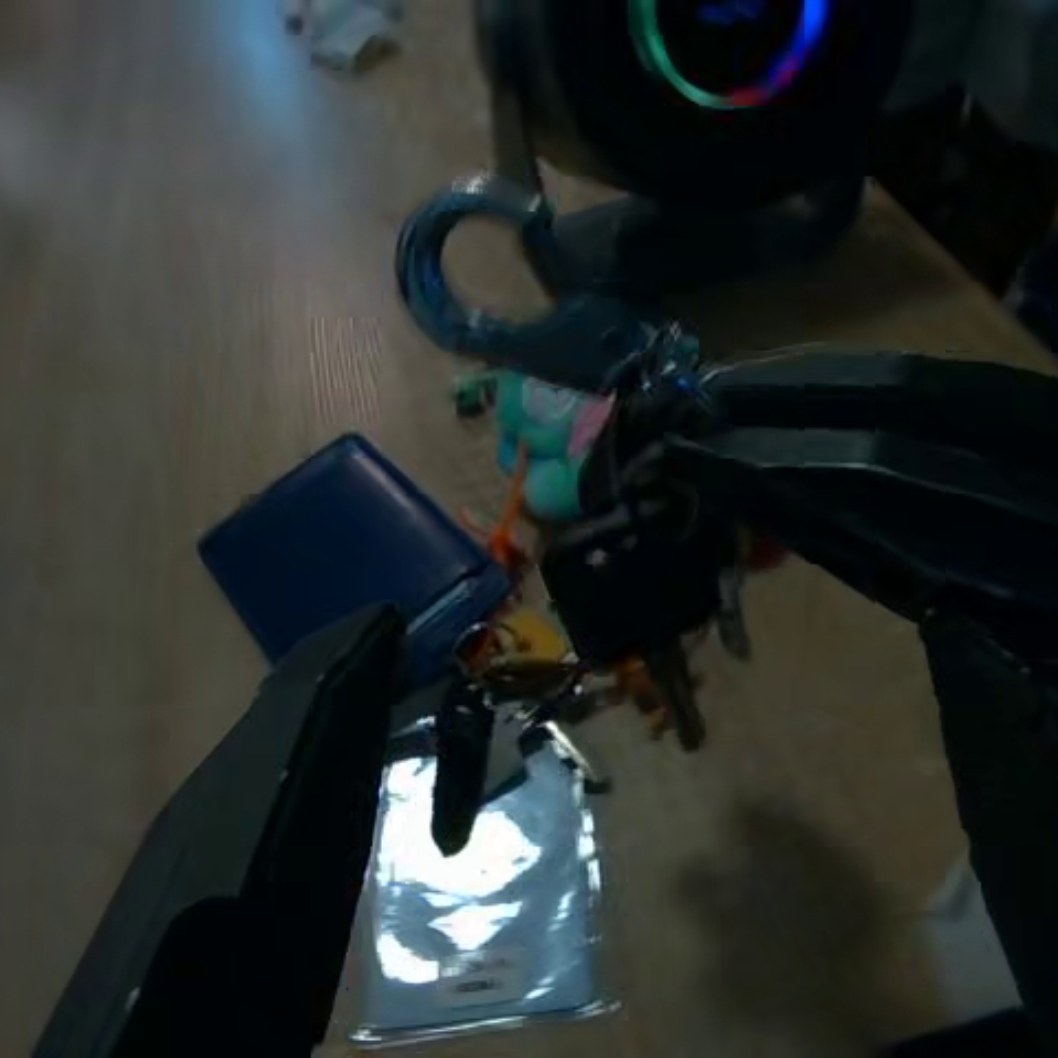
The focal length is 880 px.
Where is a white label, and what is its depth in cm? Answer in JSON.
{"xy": [477, 979], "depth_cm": 20.7}
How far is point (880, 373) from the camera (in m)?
0.110
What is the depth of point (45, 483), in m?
0.319
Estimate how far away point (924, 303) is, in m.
0.355
